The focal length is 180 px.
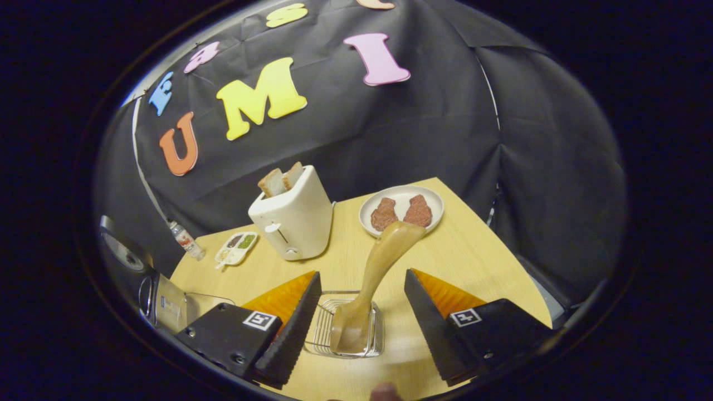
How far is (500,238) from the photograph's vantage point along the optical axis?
0.692 metres

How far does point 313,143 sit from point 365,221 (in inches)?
14.24

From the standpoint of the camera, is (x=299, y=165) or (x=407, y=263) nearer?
(x=407, y=263)

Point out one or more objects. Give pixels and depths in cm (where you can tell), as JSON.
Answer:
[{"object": "pale wooden table", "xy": [473, 250], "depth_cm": 25.6}, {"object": "small clear bottle", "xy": [184, 240]}, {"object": "long tan wooden spoon", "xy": [374, 278]}]

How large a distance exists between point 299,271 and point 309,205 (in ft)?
0.519

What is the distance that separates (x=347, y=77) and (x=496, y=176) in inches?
30.76

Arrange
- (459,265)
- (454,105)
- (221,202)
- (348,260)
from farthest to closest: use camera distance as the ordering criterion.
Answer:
(221,202) → (454,105) → (348,260) → (459,265)

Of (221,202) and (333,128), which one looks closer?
(333,128)

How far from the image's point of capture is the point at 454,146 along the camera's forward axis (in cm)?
58.4

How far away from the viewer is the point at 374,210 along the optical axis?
435 millimetres

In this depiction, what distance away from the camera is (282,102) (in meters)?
0.491

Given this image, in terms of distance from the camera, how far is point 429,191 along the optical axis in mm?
416

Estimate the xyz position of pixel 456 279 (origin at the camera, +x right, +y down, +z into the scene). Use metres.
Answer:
(0.153, 0.132, 0.224)

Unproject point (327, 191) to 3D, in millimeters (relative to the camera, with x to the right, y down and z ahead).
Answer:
(-110, -54, 645)

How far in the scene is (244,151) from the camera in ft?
1.797

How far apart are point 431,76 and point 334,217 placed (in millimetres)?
671

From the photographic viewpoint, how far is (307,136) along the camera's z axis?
1.812 ft

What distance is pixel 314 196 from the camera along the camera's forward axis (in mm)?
388
